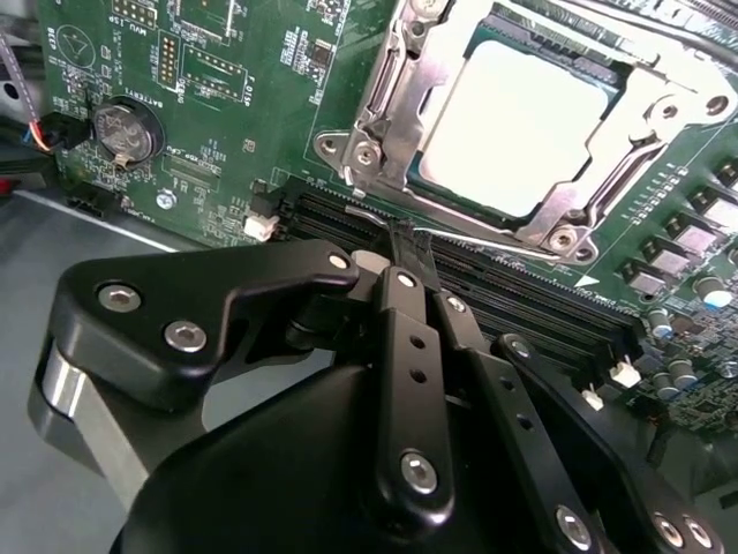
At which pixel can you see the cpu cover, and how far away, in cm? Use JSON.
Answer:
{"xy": [388, 109], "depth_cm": 13.1}

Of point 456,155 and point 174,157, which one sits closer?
point 456,155

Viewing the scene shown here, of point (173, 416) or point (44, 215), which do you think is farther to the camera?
point (44, 215)

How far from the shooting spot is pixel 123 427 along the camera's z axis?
0.066 m

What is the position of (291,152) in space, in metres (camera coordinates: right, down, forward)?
(-0.026, -0.040, 0.153)

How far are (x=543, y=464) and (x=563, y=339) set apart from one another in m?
0.113

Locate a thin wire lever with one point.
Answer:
[483,242]

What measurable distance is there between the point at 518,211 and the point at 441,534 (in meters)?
0.104

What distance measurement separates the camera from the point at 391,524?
0.202ft

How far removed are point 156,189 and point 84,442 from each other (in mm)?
118

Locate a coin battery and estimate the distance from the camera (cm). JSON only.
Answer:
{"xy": [122, 129], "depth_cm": 15.1}

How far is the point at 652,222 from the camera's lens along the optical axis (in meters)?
0.146

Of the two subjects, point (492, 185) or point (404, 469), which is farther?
point (492, 185)

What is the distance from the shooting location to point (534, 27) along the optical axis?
11.4 centimetres

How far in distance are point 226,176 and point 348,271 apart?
0.075m

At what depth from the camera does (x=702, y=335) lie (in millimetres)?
172

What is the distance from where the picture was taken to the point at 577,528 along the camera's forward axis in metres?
0.066

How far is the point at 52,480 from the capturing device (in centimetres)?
11.6

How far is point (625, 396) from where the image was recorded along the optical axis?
0.201m

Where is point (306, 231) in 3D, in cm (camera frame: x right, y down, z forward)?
(-2.2, -1.5, 16.6)
